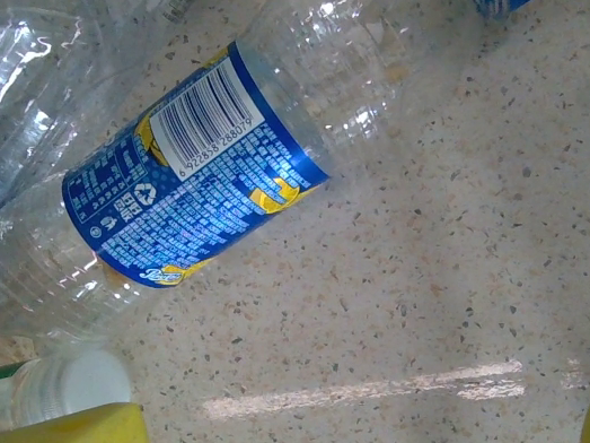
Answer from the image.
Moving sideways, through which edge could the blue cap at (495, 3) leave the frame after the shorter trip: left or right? right
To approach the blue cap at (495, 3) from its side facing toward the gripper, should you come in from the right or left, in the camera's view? left
